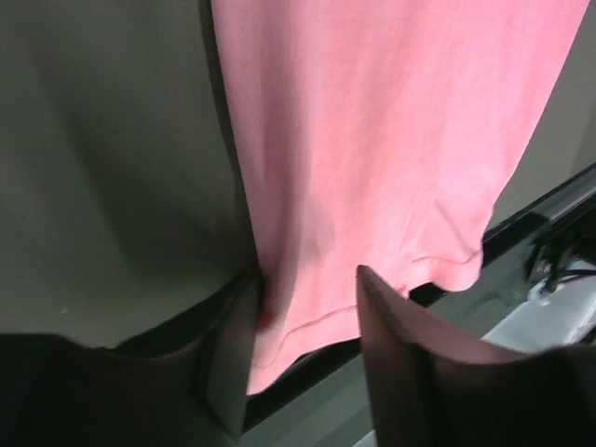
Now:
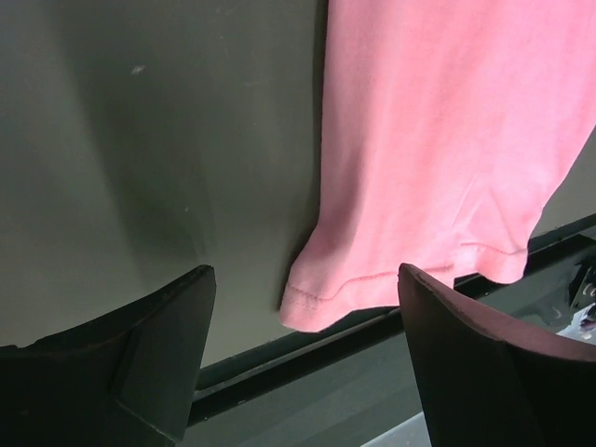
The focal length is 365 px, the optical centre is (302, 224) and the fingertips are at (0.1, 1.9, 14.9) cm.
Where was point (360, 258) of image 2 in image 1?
[300, 306]
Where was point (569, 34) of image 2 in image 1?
[506, 27]
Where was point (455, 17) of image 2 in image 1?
[372, 29]
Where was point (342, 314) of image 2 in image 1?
[287, 364]
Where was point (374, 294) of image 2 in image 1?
[323, 335]
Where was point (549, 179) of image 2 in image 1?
[498, 176]
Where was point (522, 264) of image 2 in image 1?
[477, 265]
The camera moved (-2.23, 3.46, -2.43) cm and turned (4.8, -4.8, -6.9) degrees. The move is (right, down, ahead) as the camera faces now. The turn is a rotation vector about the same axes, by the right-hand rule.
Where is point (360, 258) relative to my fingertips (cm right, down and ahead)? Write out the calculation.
Match in image 1: (300, 306)
Lens distortion: small
Without the rotation = (300, 306) rotated by (-4.8, 4.8, 6.9) degrees = (319, 340)
Shift in y = 340 - 258 = 82 px
Pixels from centre = 340 - 224 = 116 px
Depth = (focal length * move down - pixels from centre * move ahead) / shift = (365 * 3.46 - 116 * (-2.43)) / 82 = (1262.9 - (-281.88)) / 82 = 1544.78 / 82 = 18.8 cm
Right of the camera = (x - centre x) * depth / focal length = (360 - 302) * 18.8 / 365 = 3.0 cm
Down from the camera = (y - centre y) * depth / focal length = (258 - 224) * 18.8 / 365 = 1.8 cm
Offset = (right, down, depth) - fingertips = (3.0, 1.8, 18.8) - (0.1, 1.9, 14.9) = (2.9, -0.1, 3.9) cm
Between the fingers? no
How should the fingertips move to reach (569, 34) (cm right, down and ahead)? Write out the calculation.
Match in image 1: (506, 27)
Lens distortion: small
Without the rotation = (506, 27) rotated by (-4.8, 4.8, 6.9) degrees = (560, 83)
Shift in y = 83 - 34 = 49 px
Pixels from centre = 83 - 224 = -141 px
Depth = (focal length * move down - pixels from centre * move ahead) / shift = (365 * 3.46 - (-141) * (-2.43)) / 49 = (1262.9 - 342.63) / 49 = 920.27 / 49 = 18.8 cm
Right of the camera: about 14.0 cm
Down from the camera: about -9.9 cm
Offset = (right, down, depth) - fingertips = (14.0, -9.9, 18.8) - (0.1, 1.9, 14.9) = (13.9, -11.8, 3.9) cm
Between the fingers? no
